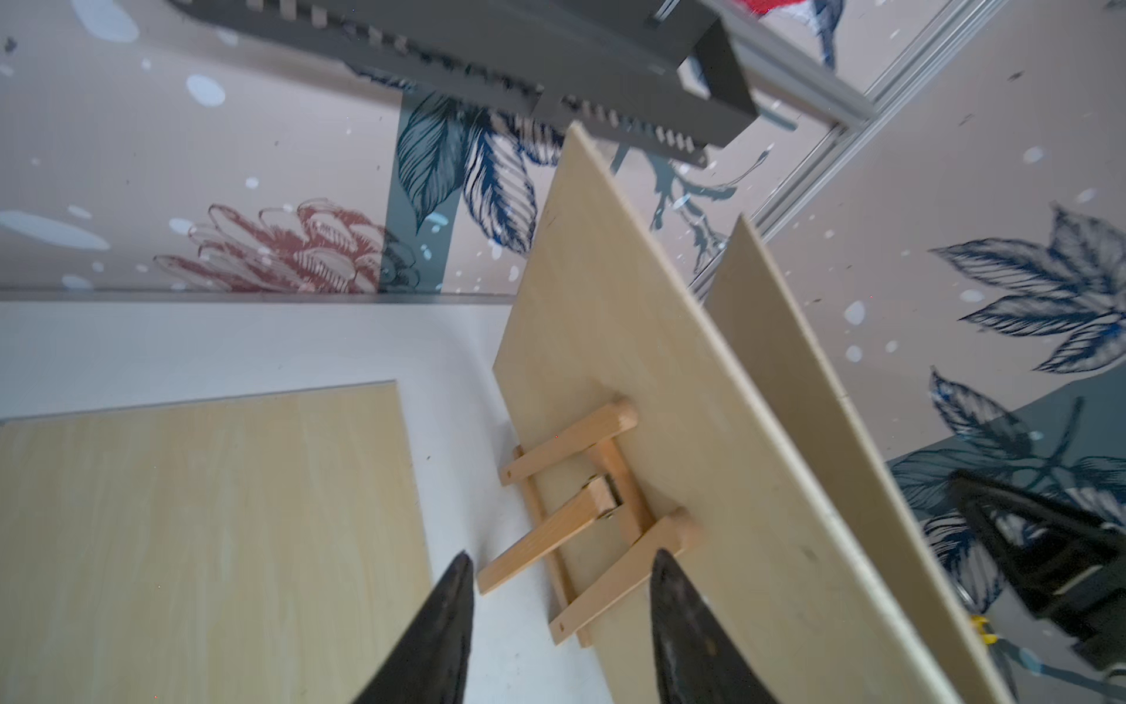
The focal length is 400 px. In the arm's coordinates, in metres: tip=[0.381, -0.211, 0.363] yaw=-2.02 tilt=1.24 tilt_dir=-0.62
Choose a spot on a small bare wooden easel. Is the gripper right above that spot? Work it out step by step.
Small bare wooden easel: pixel (607, 494)
Spot straight below the gripper: (380, 677)
Gap right in the image ≈ 0.088 m
Gap up in the image ≈ 0.075 m
Image right, in the arm's axes = (cos(yaw), sin(yaw)) = (cos(-2.02), sin(-2.02)) = (-0.434, -0.901)
Image up, in the arm's axes = (-sin(yaw), cos(yaw)) = (0.901, -0.434)
Move = gap right × image right + gap up × image up = 0.088 × (-0.434, -0.901) + 0.075 × (0.901, -0.434) = (0.029, -0.112) m
New position = tip + move = (0.381, -0.211) + (0.029, -0.112) = (0.410, -0.323) m
Length of the move = √(0.029² + (-0.112)²) = 0.116 m
Lined up (within 0.02 m)? 0.116 ≥ 0.02, so no
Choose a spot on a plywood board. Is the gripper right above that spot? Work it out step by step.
Plywood board: pixel (213, 548)
Spot straight below the gripper: (380, 677)
Gap right in the image ≈ -0.147 m
Gap up in the image ≈ 0.072 m
Image right, in the arm's axes = (cos(yaw), sin(yaw)) = (cos(-2.02), sin(-2.02)) = (-0.434, -0.901)
Image up, in the arm's axes = (-sin(yaw), cos(yaw)) = (0.901, -0.434)
Move = gap right × image right + gap up × image up = -0.147 × (-0.434, -0.901) + 0.072 × (0.901, -0.434) = (0.129, 0.101) m
New position = tip + move = (0.381, -0.211) + (0.129, 0.101) = (0.510, -0.110) m
Length of the move = √(0.129² + 0.101²) = 0.164 m
Lined up (within 0.02 m)? 0.164 ≥ 0.02, so no
